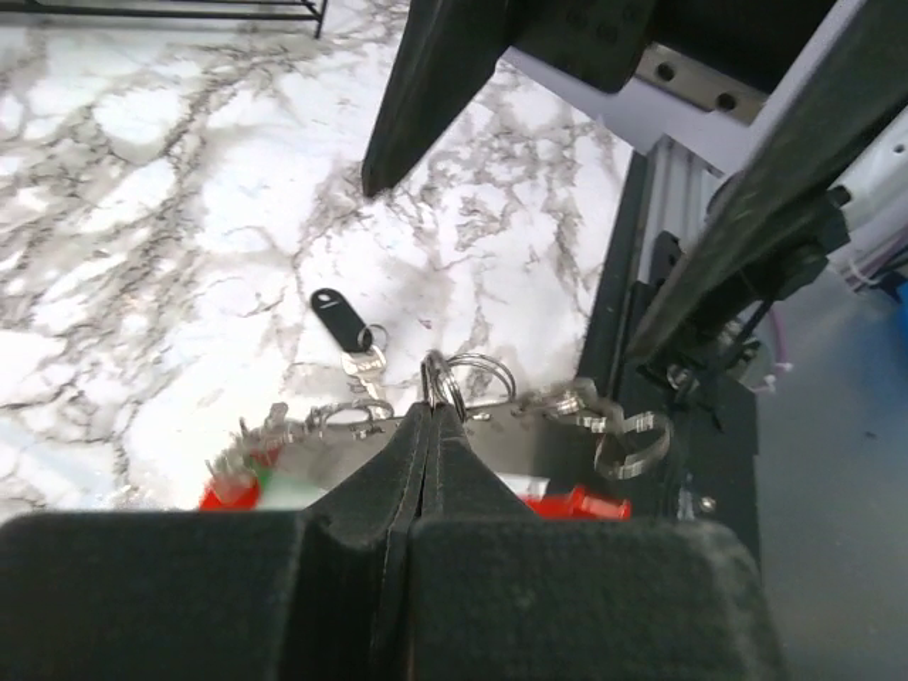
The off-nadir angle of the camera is 43°.
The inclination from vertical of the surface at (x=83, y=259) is 90°.
